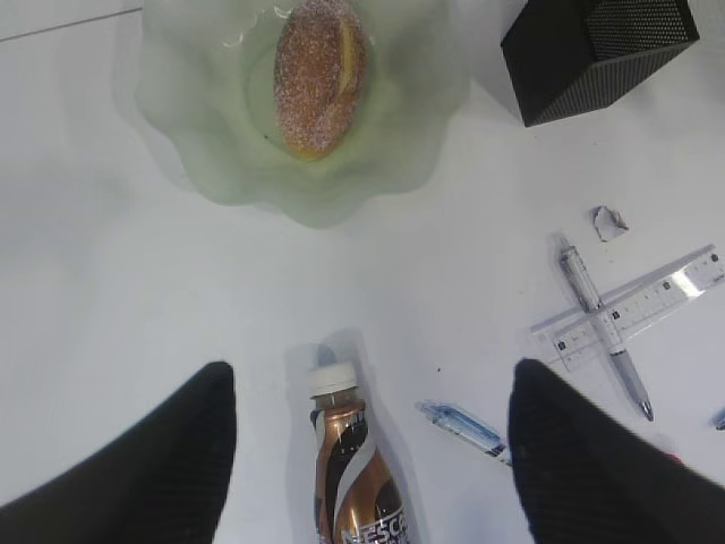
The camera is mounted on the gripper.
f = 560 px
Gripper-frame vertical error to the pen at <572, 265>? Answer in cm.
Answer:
8.5 cm down
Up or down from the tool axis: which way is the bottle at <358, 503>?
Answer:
down
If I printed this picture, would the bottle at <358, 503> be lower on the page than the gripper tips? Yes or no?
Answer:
yes
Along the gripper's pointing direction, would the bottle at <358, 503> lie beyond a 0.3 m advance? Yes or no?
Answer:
no
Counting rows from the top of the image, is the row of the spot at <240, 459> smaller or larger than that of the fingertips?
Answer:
larger
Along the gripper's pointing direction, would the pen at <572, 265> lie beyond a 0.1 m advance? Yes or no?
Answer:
yes
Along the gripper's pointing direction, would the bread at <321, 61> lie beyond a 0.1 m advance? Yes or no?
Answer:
yes
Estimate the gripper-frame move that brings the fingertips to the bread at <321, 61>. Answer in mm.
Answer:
31 mm left; 59 mm up; 279 mm forward
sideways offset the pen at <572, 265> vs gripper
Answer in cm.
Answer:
15.2 cm right
